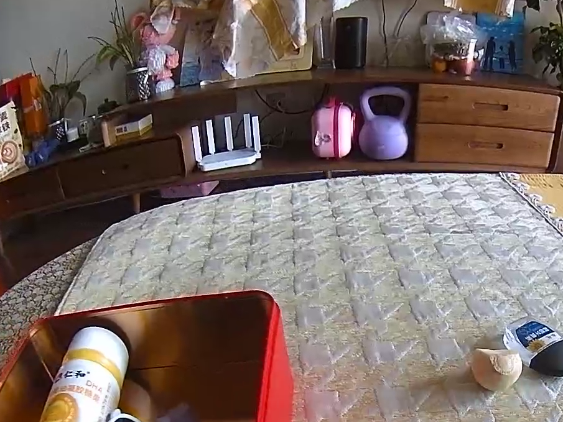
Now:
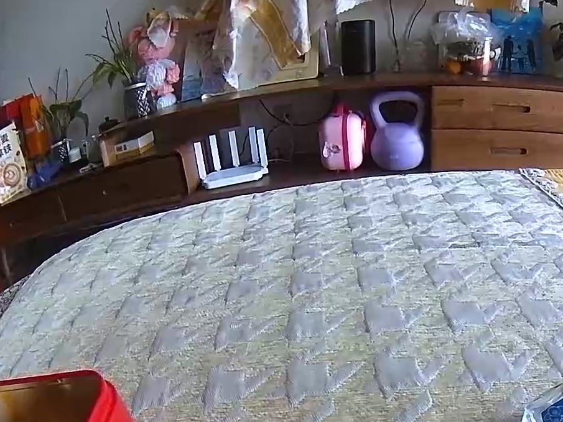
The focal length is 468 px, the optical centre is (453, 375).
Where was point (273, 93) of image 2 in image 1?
[268, 83]
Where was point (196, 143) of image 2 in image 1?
[194, 127]
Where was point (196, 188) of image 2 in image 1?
[192, 169]
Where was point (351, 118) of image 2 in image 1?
[342, 110]
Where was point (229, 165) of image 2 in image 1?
[223, 148]
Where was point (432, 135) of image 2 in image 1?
[417, 128]
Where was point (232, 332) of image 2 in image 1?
[305, 283]
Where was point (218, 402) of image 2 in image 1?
[307, 325]
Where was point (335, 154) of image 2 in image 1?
[326, 143]
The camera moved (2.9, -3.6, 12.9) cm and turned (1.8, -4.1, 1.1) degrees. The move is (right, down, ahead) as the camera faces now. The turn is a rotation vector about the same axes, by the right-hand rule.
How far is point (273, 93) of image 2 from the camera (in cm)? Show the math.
In image 1: (268, 83)
Lens distortion: too large to triangulate
Depth ≈ 122.1 cm
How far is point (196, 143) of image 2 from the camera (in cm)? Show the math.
In image 1: (194, 127)
Lens distortion: too large to triangulate
Depth ≈ 128.3 cm
